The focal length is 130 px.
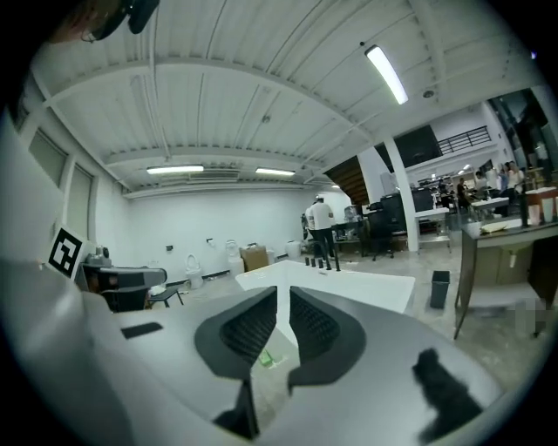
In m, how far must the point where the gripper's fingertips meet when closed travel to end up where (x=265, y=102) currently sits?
2.441

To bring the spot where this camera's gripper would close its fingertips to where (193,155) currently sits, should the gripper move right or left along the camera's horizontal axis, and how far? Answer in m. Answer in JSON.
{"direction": "left", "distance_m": 1.771}

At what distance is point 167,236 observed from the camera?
3.054 meters

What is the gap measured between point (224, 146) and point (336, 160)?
309.1 centimetres

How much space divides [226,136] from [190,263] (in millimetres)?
3151

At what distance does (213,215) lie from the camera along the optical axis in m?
3.782

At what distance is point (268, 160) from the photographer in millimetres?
3133

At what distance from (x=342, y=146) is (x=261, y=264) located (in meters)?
4.012

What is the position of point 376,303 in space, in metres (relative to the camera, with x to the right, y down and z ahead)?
(0.676, 0.580, 0.729)

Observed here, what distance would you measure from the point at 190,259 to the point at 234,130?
3.219 meters

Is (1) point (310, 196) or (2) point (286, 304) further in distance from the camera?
(1) point (310, 196)

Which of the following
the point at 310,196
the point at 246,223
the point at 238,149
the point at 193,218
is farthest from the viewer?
the point at 310,196

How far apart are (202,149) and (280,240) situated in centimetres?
370.9

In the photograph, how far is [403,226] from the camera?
8.529 ft

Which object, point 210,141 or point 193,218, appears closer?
point 210,141

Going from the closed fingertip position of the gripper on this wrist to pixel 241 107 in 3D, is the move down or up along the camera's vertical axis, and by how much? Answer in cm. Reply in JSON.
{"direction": "up", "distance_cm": 184.1}

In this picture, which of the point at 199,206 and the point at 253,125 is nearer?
the point at 253,125

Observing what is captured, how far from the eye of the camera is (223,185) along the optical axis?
3608 mm

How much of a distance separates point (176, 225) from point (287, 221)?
374.3 centimetres

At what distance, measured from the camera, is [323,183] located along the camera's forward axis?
17.708 ft

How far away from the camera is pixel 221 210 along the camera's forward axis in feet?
12.855

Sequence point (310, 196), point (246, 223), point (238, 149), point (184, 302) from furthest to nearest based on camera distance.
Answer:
point (310, 196) > point (246, 223) > point (238, 149) > point (184, 302)

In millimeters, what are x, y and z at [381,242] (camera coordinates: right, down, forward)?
(2498, 509, 2808)

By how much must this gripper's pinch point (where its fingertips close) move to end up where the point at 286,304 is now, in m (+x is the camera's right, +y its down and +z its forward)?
(0.070, 0.948, 1.343)

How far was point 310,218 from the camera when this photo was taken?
3421 mm

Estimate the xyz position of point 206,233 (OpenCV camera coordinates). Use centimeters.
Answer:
(-223.0, 32.2, 360.6)

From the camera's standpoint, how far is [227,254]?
361.4 centimetres
